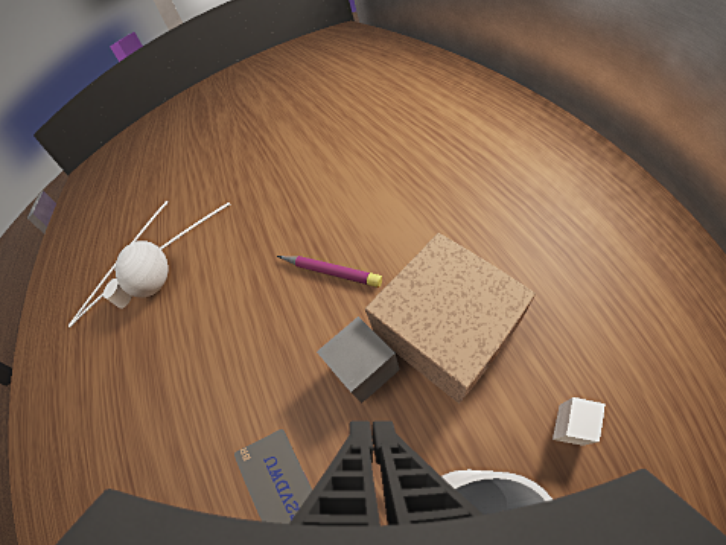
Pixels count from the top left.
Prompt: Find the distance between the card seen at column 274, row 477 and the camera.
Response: 8.9 inches

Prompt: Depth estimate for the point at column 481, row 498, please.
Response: 7.5 inches

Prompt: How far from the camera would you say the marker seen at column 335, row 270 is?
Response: 12.5 inches

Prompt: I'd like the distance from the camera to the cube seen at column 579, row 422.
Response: 7.2 inches

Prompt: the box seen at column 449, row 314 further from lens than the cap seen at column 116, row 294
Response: no

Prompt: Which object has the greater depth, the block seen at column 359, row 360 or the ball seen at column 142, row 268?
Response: the ball

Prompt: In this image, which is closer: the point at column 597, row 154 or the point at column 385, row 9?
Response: the point at column 597, row 154

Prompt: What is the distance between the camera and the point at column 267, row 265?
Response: 13.8 inches

